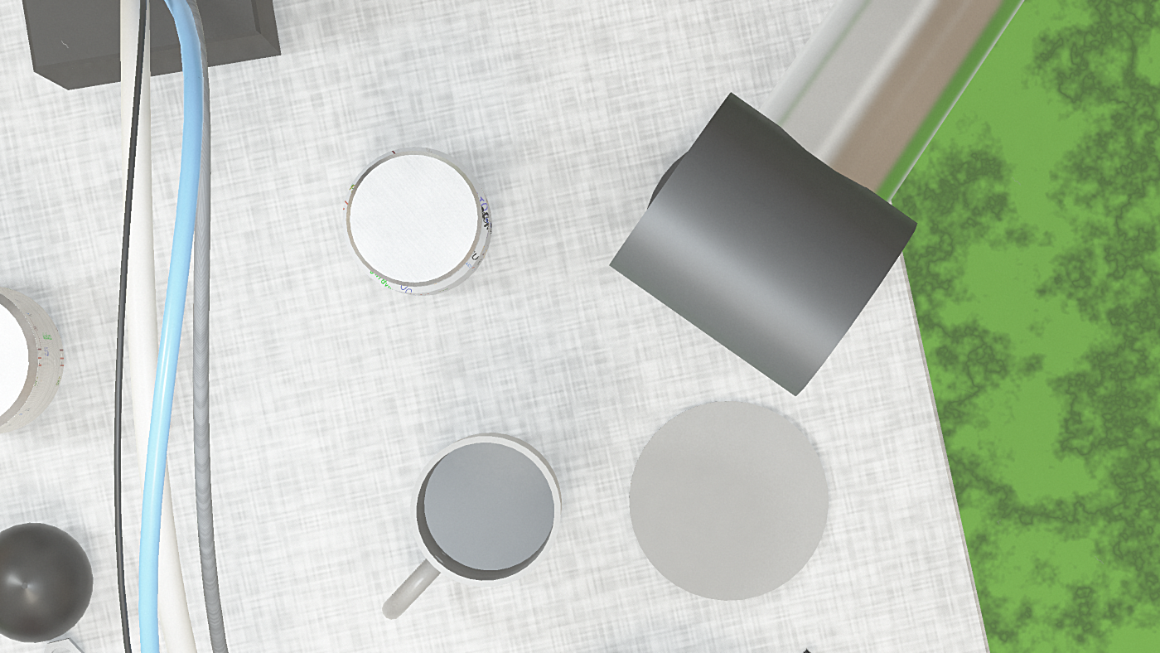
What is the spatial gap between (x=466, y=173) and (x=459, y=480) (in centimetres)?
17.1

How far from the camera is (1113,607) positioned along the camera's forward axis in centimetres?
285.9

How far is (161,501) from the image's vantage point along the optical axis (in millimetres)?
1818

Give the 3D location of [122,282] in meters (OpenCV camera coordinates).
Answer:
(-0.196, -0.019, 1.820)

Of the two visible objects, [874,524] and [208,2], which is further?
[874,524]

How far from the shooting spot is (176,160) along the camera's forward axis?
2.129 meters

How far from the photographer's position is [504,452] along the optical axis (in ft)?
6.966

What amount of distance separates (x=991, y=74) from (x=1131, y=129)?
101 mm

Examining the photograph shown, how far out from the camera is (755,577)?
2.123 meters

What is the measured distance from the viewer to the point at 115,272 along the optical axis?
2.128 meters

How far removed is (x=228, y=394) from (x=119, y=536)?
30.1 centimetres

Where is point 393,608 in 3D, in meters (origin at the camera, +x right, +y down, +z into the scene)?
(-0.090, 0.136, 2.044)

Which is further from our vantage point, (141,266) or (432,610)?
(432,610)

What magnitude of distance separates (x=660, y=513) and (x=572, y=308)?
0.111 m

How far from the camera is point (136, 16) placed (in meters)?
1.949

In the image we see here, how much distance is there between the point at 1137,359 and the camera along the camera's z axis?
9.385 feet
